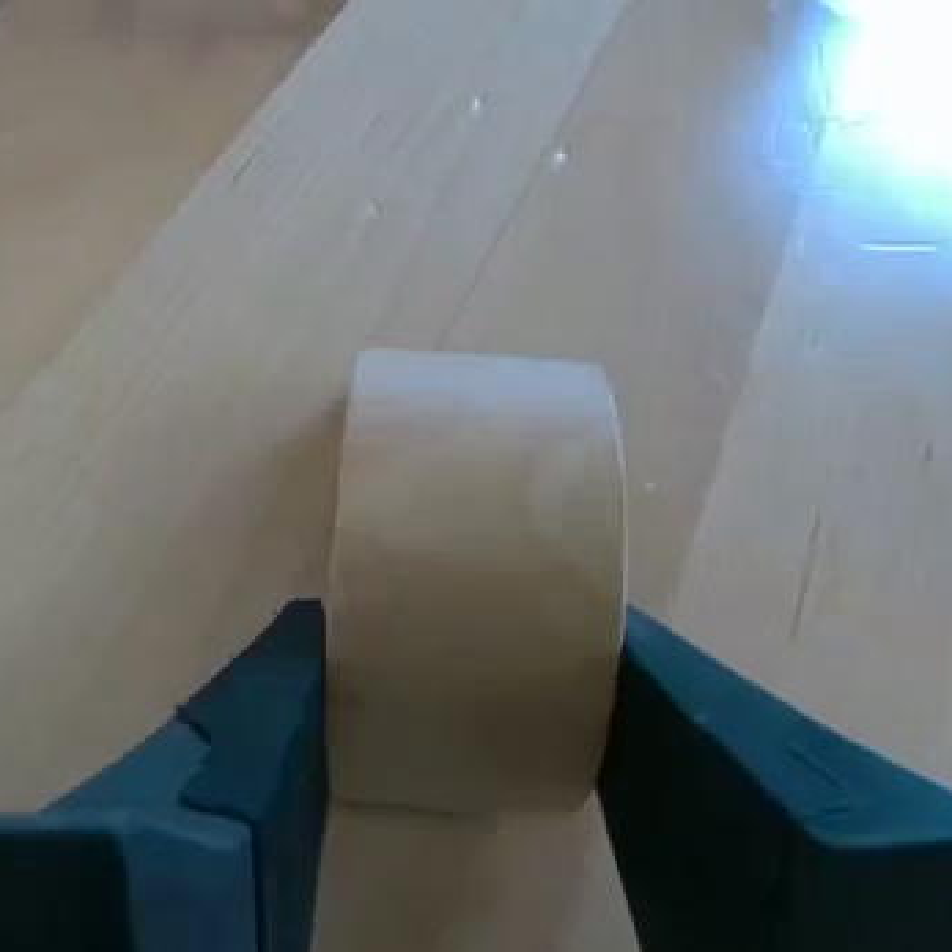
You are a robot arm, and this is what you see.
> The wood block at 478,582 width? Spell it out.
thirty millimetres
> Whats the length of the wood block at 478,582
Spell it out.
fifty-two millimetres
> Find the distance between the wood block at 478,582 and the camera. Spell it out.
ninety millimetres
